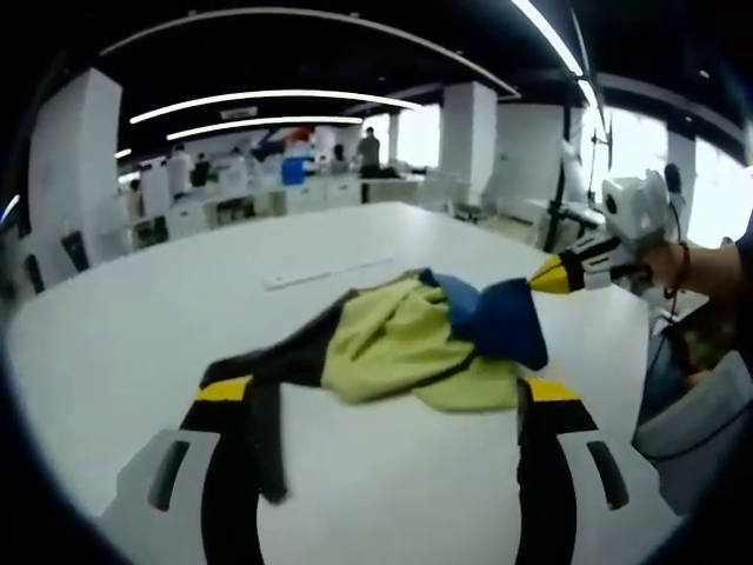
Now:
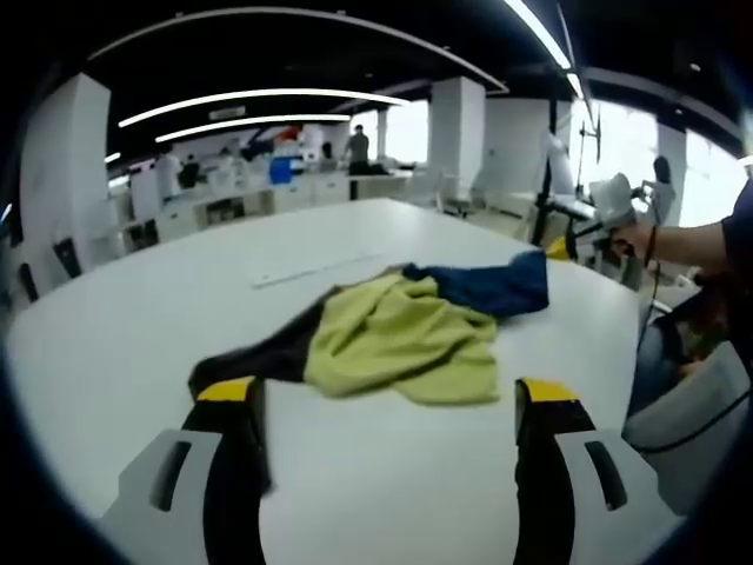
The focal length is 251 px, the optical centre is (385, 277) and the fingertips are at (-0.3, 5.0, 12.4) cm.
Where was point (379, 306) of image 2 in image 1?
[398, 311]
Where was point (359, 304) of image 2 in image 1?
[377, 308]
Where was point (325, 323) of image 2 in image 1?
[343, 326]
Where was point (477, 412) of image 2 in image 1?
[495, 419]
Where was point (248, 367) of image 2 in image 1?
[264, 370]
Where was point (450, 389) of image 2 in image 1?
[468, 395]
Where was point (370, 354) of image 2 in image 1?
[388, 360]
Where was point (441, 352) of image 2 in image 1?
[461, 359]
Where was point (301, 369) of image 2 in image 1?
[319, 373]
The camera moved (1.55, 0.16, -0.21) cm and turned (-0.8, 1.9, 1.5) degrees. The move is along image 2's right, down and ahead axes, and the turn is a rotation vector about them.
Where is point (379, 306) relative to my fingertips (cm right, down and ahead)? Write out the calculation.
Match in image 1: (398, 311)
Lens distortion: small
Without the rotation = (398, 311) rotated by (0.8, -1.9, -1.5) degrees = (390, 307)
Shift in x = 390 − 379 = 11 px
Pixels from centre = 390 − 385 = 5 px
Depth = (focal length × move right − pixels from centre × move ahead) ÷ shift = (251 × 1.55 − 5 × (-0.21)) ÷ 11 = (389.05 − (-1.05)) ÷ 11 = 390.1 ÷ 11 = 35.5 cm
Right of the camera = (x − centre x) × depth ÷ focal length = (379 − 385) × 35.5 ÷ 251 = -0.8 cm
Down from the camera = (y − centre y) × depth ÷ focal length = (306 − 277) × 35.5 ÷ 251 = 4.1 cm
Offset = (right, down, depth) − fingertips = (-0.8, 4.1, 35.5) − (-0.3, 5.0, 12.4) = (-0.5, -0.9, 23.1) cm
Would the fingertips close on that exact spot? no
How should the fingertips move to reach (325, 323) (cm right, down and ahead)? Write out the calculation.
Match in image 1: (343, 326)
Lens distortion: too large to triangulate
Estimated depth ≈ 33.2 cm
Right of the camera ≈ -8.2 cm
Down from the camera ≈ 6.3 cm
Offset = (right, down, depth) − fingertips = (-8.2, 6.3, 33.2) − (-0.3, 5.0, 12.4) = (-7.9, 1.3, 20.8) cm
Would the fingertips close on that exact spot? no
